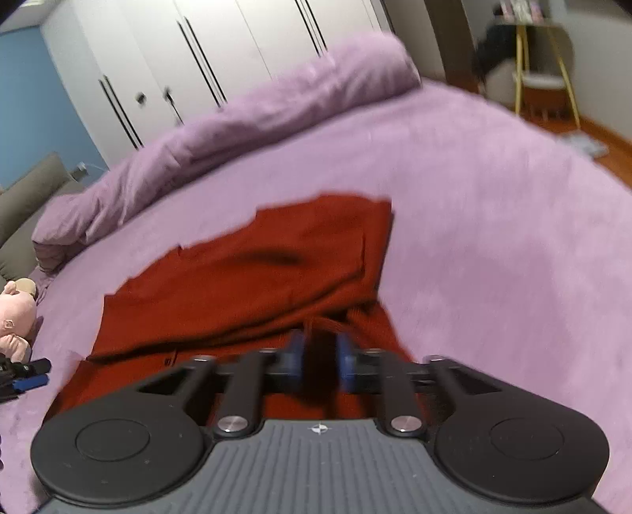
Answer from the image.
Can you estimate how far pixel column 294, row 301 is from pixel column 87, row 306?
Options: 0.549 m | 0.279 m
0.549 m
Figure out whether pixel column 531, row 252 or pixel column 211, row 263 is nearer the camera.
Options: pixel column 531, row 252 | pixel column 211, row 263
pixel column 531, row 252
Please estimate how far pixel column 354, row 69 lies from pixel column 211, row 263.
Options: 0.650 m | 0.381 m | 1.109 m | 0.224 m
0.650 m
